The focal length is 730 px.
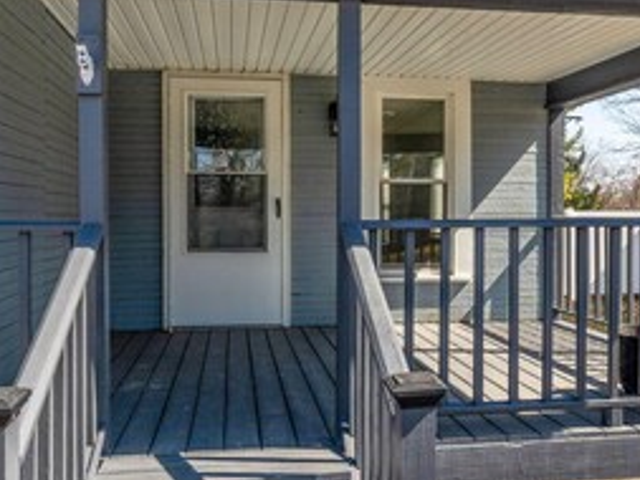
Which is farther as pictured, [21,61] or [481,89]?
[481,89]

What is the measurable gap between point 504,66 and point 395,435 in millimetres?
4097

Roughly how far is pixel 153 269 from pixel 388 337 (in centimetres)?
392

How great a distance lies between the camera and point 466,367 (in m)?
4.26

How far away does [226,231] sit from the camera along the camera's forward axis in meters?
5.86

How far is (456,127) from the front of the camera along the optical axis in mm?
5920

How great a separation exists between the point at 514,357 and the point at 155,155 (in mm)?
3610

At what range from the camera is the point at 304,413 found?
3.47m

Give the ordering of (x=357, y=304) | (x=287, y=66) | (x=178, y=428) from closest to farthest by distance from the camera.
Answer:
(x=357, y=304) → (x=178, y=428) → (x=287, y=66)

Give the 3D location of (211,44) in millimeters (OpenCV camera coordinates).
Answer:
(-698, -1291, 4815)

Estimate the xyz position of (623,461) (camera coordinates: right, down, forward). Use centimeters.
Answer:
(127, 92, 299)

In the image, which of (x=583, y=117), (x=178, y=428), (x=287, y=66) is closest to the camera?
(x=178, y=428)

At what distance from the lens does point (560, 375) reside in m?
3.97

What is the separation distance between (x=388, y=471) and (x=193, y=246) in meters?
4.02

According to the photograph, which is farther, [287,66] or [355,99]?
[287,66]

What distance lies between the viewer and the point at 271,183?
5.83 m

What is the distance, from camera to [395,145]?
236 inches

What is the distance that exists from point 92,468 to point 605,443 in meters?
2.03

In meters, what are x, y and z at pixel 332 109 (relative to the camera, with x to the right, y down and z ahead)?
(0.12, -1.05, 5.81)

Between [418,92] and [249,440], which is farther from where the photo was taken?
[418,92]

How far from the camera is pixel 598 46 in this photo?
15.1 ft

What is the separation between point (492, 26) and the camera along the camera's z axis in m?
4.19

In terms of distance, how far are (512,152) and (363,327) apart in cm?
393
